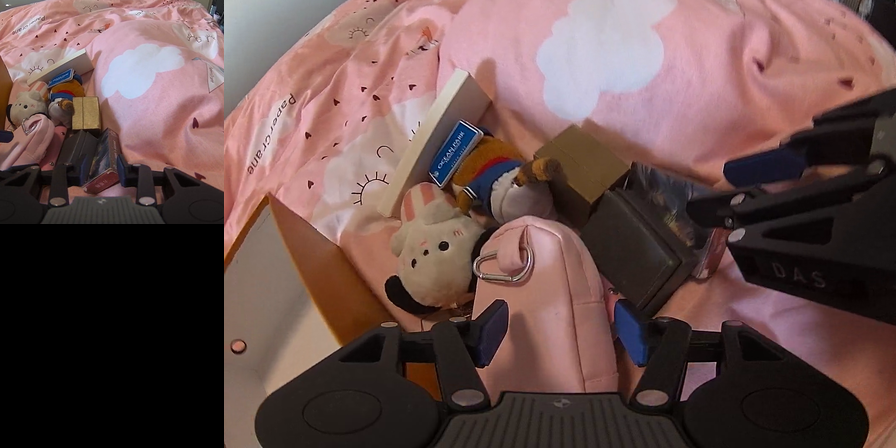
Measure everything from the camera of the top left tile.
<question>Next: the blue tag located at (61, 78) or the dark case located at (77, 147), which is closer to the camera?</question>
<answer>The dark case.</answer>
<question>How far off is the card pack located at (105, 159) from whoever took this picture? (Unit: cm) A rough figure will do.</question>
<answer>18 centimetres.</answer>
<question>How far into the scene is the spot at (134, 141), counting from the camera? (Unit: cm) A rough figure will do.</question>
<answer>19 centimetres.</answer>
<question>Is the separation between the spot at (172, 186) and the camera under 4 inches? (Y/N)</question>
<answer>Y.</answer>
